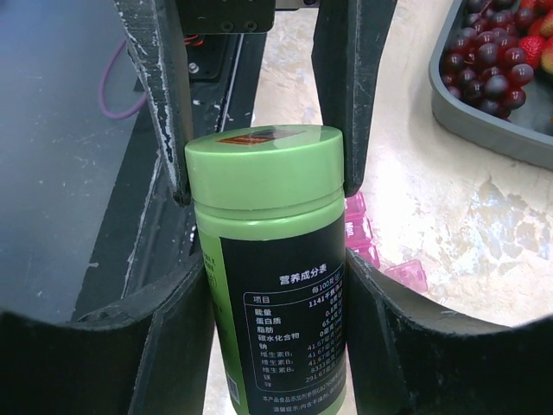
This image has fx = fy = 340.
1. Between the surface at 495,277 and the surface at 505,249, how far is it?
3.1 cm
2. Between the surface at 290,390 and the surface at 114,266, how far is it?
31.1 cm
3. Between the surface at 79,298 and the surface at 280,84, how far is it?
34.0 cm
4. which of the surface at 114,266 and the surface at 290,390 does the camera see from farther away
the surface at 114,266
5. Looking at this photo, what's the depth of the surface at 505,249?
32.5 cm
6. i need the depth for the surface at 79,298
35.3 cm
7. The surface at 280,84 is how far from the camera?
43.4 cm
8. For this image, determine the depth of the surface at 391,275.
30.6 cm
